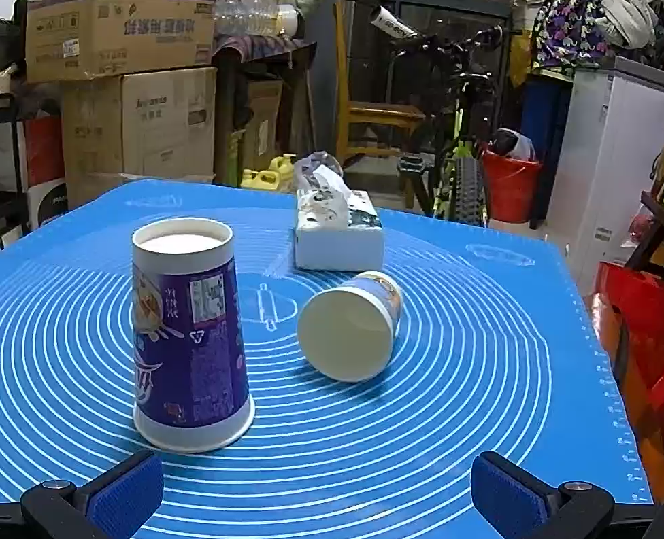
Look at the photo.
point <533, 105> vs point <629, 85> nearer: Point <629, 85>
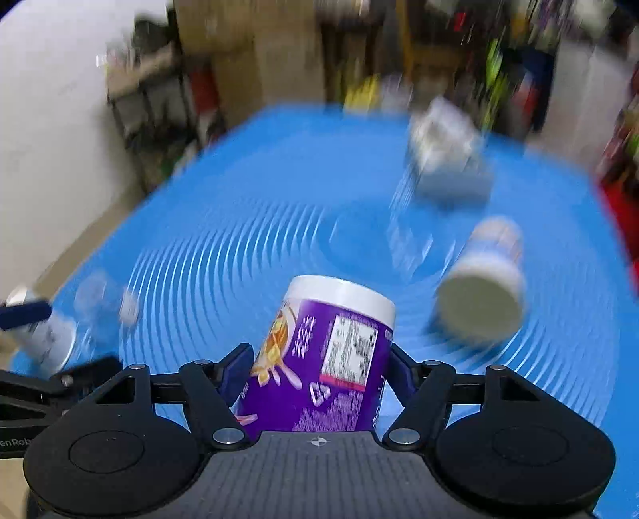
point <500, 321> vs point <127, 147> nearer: Point <500, 321>
